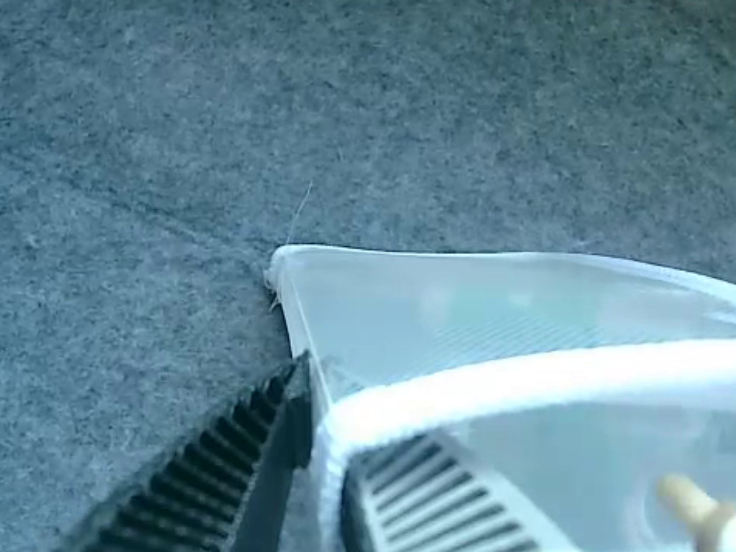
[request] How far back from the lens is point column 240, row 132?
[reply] It's roughly 31.9 centimetres from the lens.
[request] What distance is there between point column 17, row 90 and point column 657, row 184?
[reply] Best guess: 29.9 centimetres.
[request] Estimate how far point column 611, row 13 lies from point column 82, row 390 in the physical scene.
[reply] About 30.9 centimetres apart.
